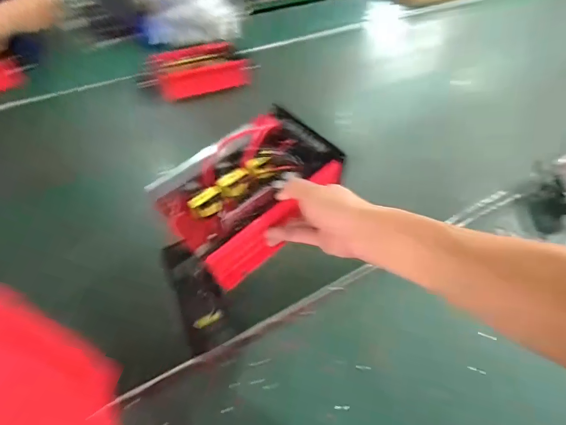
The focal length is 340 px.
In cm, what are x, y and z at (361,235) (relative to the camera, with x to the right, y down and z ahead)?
(8.1, 2.4, 34.7)

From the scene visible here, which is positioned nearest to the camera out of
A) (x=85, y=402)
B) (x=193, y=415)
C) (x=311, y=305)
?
(x=85, y=402)

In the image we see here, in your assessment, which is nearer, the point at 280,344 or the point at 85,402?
the point at 85,402

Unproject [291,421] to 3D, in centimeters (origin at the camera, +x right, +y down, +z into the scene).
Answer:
(0.9, 23.2, 37.4)

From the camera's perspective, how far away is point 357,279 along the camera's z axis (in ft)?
1.55

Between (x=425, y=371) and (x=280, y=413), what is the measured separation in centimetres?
17.6

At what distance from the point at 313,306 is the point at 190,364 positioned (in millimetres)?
170

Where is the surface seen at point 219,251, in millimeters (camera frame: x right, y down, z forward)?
(-70, 43, 372)

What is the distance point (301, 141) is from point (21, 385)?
35.7 cm

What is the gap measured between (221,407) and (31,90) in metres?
0.95

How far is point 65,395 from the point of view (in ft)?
0.96

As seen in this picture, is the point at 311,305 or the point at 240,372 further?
the point at 311,305

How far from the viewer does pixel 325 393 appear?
15.43 inches

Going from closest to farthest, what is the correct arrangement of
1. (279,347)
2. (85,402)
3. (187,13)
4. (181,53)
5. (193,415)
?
(85,402) → (193,415) → (279,347) → (181,53) → (187,13)

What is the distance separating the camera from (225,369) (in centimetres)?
40.4

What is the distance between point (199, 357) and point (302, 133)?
0.31 m

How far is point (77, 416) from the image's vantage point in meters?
0.30

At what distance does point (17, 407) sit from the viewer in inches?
9.41

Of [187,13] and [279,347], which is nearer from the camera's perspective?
[279,347]

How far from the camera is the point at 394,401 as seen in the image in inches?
15.29

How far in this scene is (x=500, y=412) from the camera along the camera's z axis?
37.5 centimetres

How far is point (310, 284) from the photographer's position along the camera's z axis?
546mm

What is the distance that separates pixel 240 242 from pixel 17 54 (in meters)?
0.86
